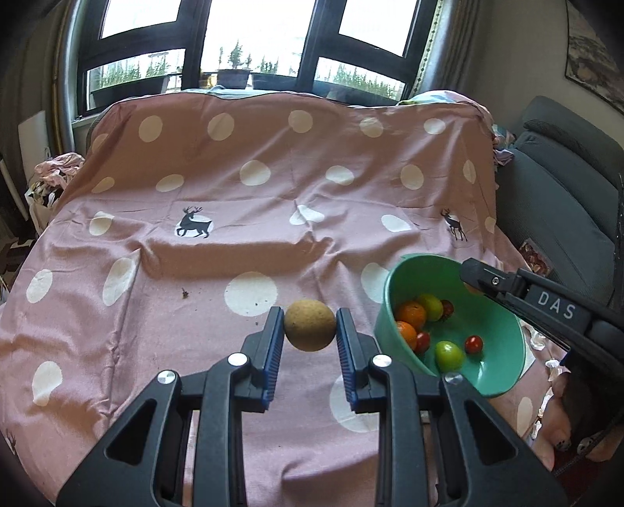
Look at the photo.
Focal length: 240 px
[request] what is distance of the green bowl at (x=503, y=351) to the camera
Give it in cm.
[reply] 21.7 centimeters
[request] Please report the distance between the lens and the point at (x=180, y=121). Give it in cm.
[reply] 44.7 centimeters
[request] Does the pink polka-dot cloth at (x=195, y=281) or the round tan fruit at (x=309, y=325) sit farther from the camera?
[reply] the pink polka-dot cloth
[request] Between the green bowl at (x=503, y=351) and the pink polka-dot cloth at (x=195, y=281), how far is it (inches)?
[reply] 16.4 inches
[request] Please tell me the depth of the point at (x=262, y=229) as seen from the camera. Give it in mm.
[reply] 381 millimeters
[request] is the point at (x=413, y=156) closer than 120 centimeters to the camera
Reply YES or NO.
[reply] YES
